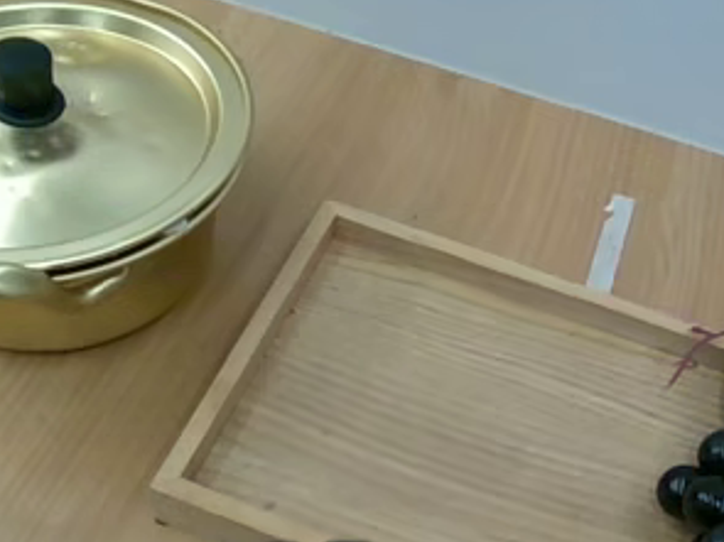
estimated 3D distance, point (234, 371) to point (352, 293) (centimetres) = 7
point (362, 383) distance from lens (centimetres) = 39
measured depth of point (89, 271) (centimetres) = 34
point (234, 371) depth from viewpoint (centimetres) = 37
lens-to-point (484, 474) distance (centimetres) = 37
larger camera distance point (271, 121) or point (467, 366) = point (271, 121)
